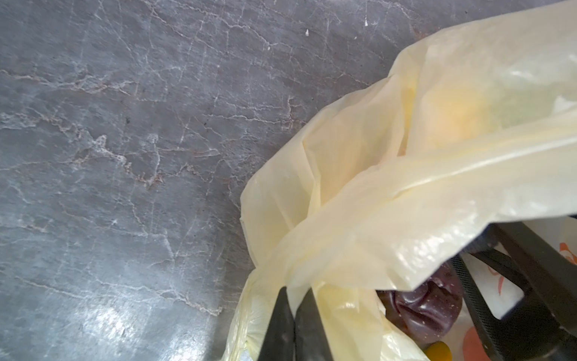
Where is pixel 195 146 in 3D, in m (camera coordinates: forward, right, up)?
(0.153, -0.056, 0.020)

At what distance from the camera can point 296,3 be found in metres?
0.174

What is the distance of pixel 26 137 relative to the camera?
0.130m

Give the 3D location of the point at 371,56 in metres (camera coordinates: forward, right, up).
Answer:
(0.192, 0.066, 0.092)

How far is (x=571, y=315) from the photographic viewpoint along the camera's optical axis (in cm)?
9.0

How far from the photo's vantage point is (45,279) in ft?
0.432

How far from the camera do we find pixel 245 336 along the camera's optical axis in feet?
0.509

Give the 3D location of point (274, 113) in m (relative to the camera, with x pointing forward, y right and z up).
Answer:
(0.168, -0.009, 0.043)

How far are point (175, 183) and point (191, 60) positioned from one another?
0.235 ft

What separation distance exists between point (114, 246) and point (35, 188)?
0.150 ft

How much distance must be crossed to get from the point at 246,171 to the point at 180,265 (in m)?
0.063

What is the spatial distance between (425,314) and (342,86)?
146 millimetres

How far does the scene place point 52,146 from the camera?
0.133 meters

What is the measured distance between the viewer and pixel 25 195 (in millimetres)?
130

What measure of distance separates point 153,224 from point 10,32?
11.6 centimetres

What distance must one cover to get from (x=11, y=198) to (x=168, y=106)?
8.4 cm

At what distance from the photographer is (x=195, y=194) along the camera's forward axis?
15.2 cm

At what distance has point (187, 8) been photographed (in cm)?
15.3
